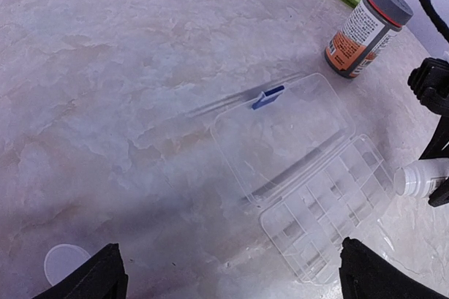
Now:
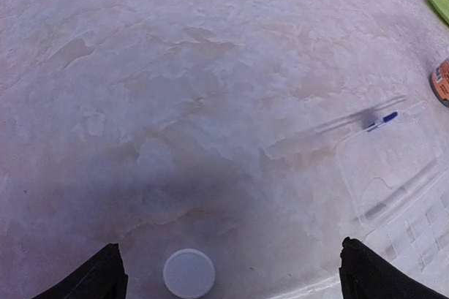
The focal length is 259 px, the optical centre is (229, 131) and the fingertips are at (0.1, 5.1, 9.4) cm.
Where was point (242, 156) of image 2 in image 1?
[111, 149]
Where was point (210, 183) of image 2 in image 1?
[82, 178]
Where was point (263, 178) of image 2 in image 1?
[133, 168]
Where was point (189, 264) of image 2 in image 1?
[68, 258]
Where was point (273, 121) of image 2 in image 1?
[141, 112]
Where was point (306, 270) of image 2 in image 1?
[191, 257]
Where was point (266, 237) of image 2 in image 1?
[142, 226]
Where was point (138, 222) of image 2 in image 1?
[23, 224]
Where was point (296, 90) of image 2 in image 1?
[166, 79]
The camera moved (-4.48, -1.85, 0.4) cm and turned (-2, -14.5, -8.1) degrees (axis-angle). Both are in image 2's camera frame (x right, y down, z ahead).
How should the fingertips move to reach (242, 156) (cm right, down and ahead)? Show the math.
In image 1: (111, 149)
Lens distortion: too large to triangulate
Depth ≈ 16.9 cm
Right of the camera = (x − centre x) × depth ÷ focal length = (242 − 229) × 16.9 ÷ 259 = 0.8 cm
Down from the camera = (y − centre y) × depth ÷ focal length = (156 − 131) × 16.9 ÷ 259 = 1.6 cm
From the fingertips = (right, down, depth) − fingertips = (0.8, 1.6, 16.9) − (0.1, 5.1, 9.4) = (0.7, -3.5, 7.5) cm
Between the fingers? no
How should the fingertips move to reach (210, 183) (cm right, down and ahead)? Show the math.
In image 1: (82, 178)
Lens distortion: too large to triangulate
Depth ≈ 15.9 cm
Right of the camera = (x − centre x) × depth ÷ focal length = (210 − 229) × 15.9 ÷ 259 = -1.2 cm
Down from the camera = (y − centre y) × depth ÷ focal length = (183 − 131) × 15.9 ÷ 259 = 3.2 cm
From the fingertips = (right, down, depth) − fingertips = (-1.2, 3.2, 15.9) − (0.1, 5.1, 9.4) = (-1.3, -1.9, 6.5) cm
Between the fingers? no
